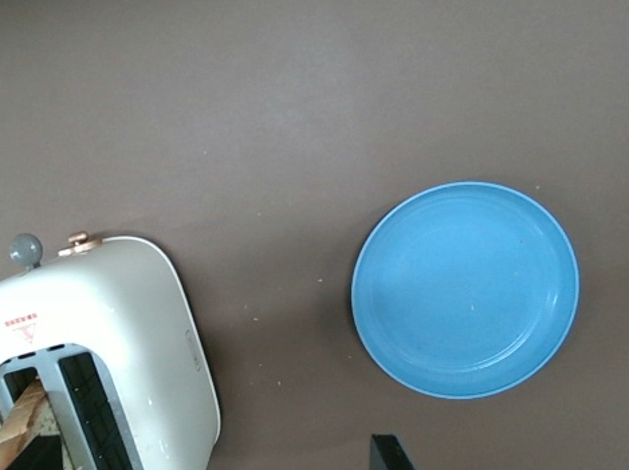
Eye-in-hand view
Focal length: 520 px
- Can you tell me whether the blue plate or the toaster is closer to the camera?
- The toaster.
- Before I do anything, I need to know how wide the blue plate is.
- 199 millimetres.
